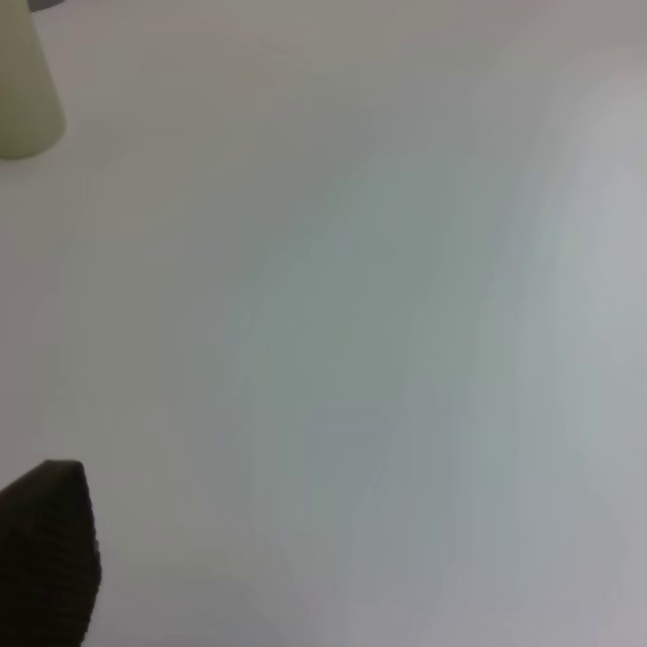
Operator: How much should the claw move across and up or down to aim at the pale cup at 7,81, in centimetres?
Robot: left 21.2; up 2.0
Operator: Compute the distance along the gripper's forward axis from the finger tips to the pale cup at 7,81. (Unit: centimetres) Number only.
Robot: 39.1
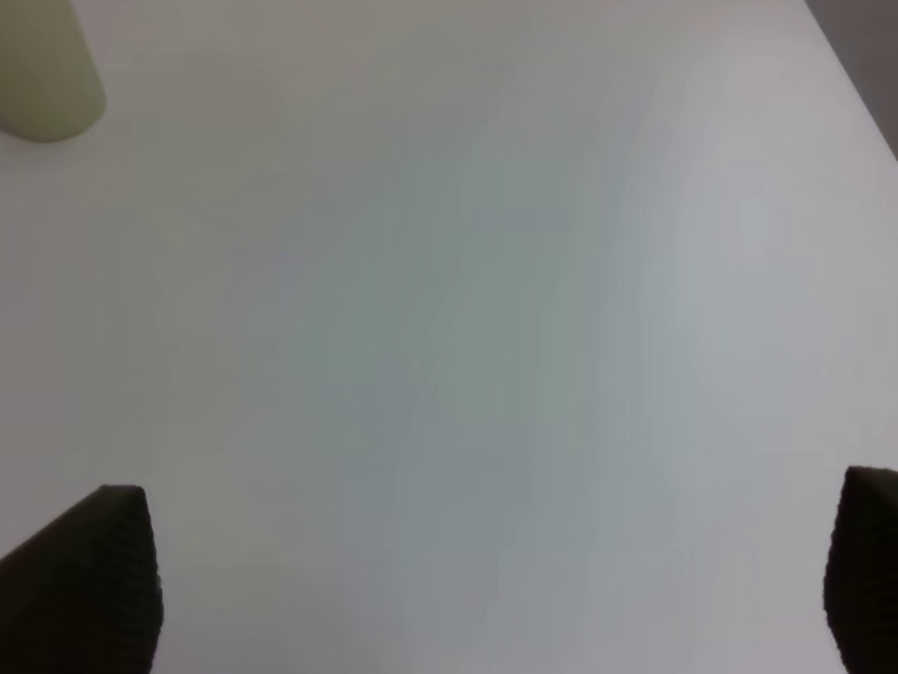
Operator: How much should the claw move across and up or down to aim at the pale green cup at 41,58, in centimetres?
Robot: left 20.8; up 2.0
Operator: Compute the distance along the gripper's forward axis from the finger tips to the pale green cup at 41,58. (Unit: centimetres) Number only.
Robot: 39.3
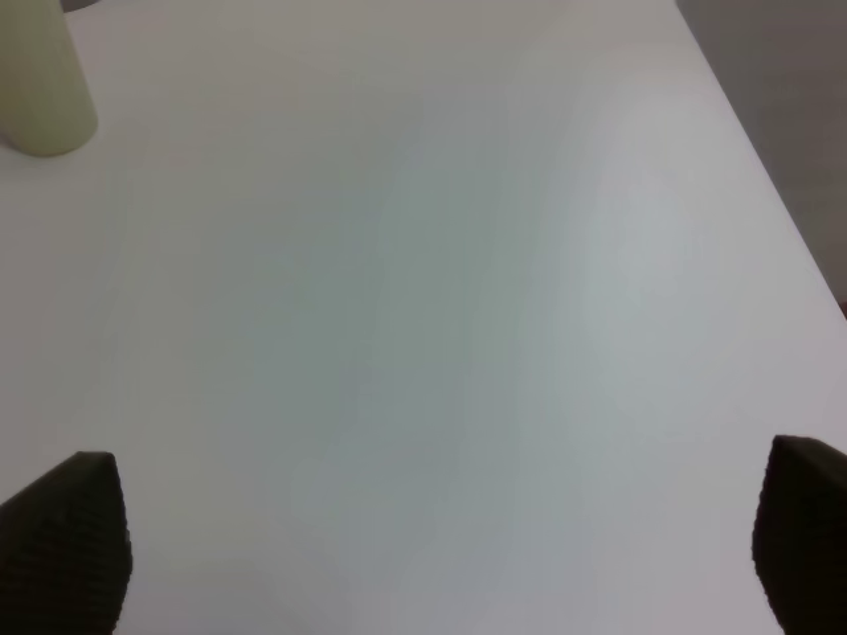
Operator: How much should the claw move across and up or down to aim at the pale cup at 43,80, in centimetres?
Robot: left 21.1; up 2.0
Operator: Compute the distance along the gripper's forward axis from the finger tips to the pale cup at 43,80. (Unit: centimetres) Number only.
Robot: 39.2
